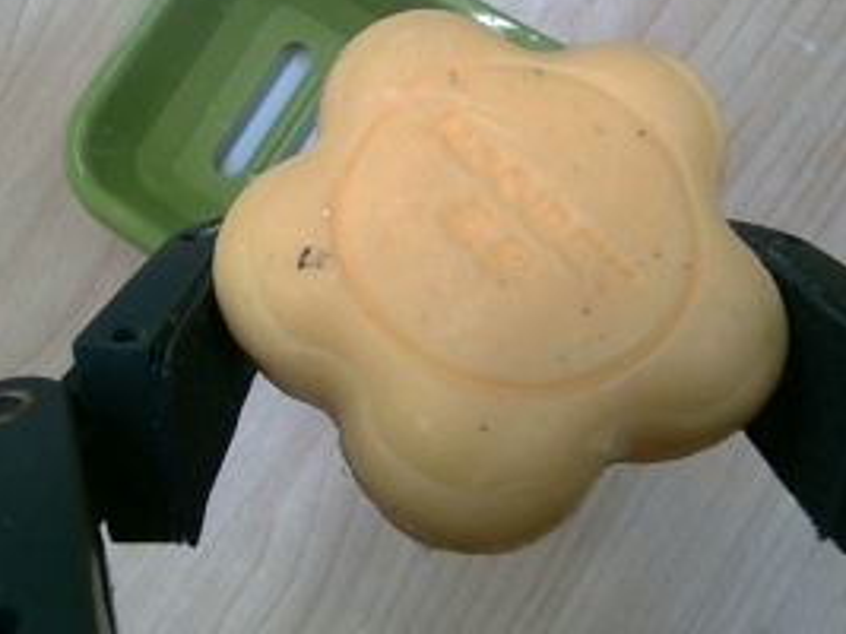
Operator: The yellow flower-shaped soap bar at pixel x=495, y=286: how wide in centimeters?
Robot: about 5.0 cm
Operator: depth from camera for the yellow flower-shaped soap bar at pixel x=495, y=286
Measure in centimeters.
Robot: about 6.1 cm
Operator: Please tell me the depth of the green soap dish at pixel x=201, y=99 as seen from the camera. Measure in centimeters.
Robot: about 18.4 cm
